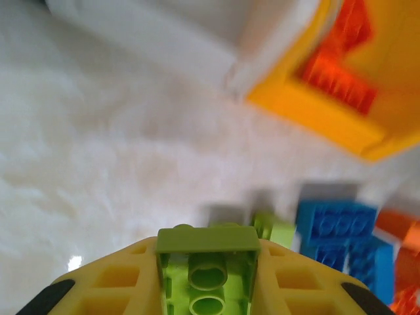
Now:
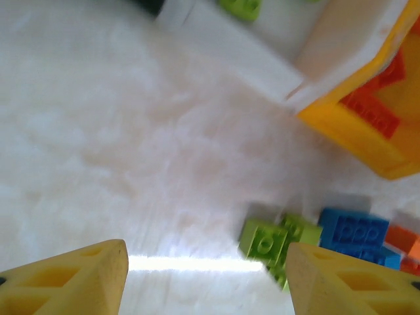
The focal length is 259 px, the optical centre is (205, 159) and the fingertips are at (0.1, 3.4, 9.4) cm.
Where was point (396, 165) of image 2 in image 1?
[373, 143]
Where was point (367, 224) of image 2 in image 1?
[352, 214]
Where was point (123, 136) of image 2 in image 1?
[48, 150]
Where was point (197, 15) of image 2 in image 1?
out of view
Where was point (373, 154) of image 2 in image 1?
[346, 133]
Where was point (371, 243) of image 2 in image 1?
[359, 234]
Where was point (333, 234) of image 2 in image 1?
[311, 230]
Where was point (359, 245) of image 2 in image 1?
[345, 238]
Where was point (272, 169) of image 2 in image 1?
[232, 165]
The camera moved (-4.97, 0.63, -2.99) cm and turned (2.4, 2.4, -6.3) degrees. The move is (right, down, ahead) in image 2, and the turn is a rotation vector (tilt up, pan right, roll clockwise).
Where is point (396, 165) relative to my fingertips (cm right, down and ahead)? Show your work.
Same point in image 1: (373, 143)
Lens distortion: small
With the camera's turn undone = (373, 143) rotated by (-2.4, -2.4, 6.3) degrees = (358, 172)
Shift in x = 358 - 396 = -38 px
Pixels from centre = 358 - 205 = 153 px
Depth = (focal length × move right - pixels from centre × move ahead) / shift = (259 × (-4.97) - 153 × (-2.99)) / (-38) = (-1287.23 - (-457.47)) / (-38) = -829.76 / (-38) = 21.8 cm
Right of the camera = (x - centre x) × depth / focal length = (396 - 205) × 21.8 / 259 = 16.1 cm
Down from the camera = (y - centre y) × depth / focal length = (165 - 159) × 21.8 / 259 = 0.5 cm
From the fingertips = (right, down, depth) - fingertips = (16.1, 0.5, 21.8) - (0.1, 3.4, 9.4) = (16.0, -2.9, 12.4) cm
Between the fingers? no
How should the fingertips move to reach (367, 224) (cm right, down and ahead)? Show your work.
Same point in image 1: (352, 214)
Lens distortion: small
With the camera's turn undone = (352, 214) rotated by (-2.4, -2.4, 6.3) degrees = (332, 239)
Shift in x = 332 - 367 = -35 px
Pixels from centre = 332 - 205 = 127 px
Depth = (focal length × move right - pixels from centre × move ahead) / shift = (259 × (-4.97) - 127 × (-2.99)) / (-35) = (-1287.23 - (-379.73)) / (-35) = -907.5 / (-35) = 25.9 cm
Right of the camera ≈ 16.4 cm
Down from the camera ≈ 6.6 cm
From the fingertips = (right, down, depth) - fingertips = (16.4, 6.6, 25.9) - (0.1, 3.4, 9.4) = (16.3, 3.2, 16.5) cm
Between the fingers? no
